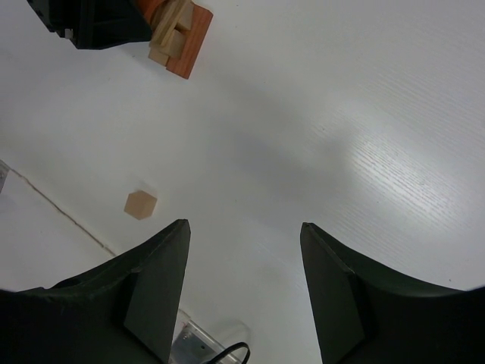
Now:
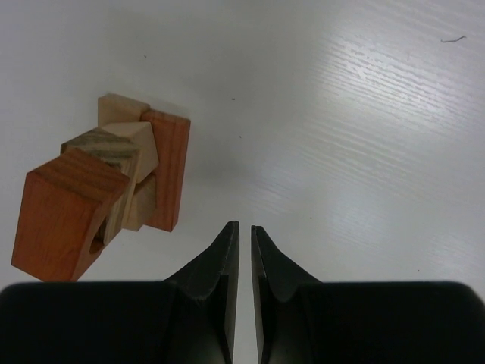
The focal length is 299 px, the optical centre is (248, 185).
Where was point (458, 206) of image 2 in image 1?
[346, 80]
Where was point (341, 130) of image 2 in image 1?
[287, 26]
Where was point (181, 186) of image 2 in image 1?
[197, 52]
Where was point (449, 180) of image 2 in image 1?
[340, 62]
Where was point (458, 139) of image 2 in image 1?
[345, 36]
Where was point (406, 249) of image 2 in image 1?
[317, 110]
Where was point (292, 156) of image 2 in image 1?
[260, 39]
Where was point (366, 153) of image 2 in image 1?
[298, 41]
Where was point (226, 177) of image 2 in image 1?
[223, 50]
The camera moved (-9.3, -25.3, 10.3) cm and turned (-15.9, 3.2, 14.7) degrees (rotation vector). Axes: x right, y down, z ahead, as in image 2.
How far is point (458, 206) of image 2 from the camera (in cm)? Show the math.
Same point in image 1: (346, 80)
Lens distortion: small
With the camera's turn undone = (346, 80) rotated by (15.9, -3.2, -14.7) degrees = (297, -47)
Disparity in y = -47 - 206 = -253 px
Pixels from centre = -47 - 185 = -232 px
Depth = (focal length * move down - pixels from centre * move ahead) / disparity = (299 * (-25.3) - (-232) * 10.3) / (-253) = (-7564.7 - (-2389.6)) / (-253) = -5175.1 / (-253) = 20.5 cm
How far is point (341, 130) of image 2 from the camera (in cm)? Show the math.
Same point in image 1: (287, 26)
Lens distortion: small
With the camera's turn undone = (287, 26) rotated by (15.9, -3.2, -14.7) degrees = (214, -105)
Disparity in y = -105 - 130 = -235 px
Pixels from centre = -105 - 185 = -290 px
Depth = (focal length * move down - pixels from centre * move ahead) / disparity = (299 * (-25.3) - (-290) * 10.3) / (-235) = (-7564.7 - (-2987)) / (-235) = -4577.7 / (-235) = 19.5 cm
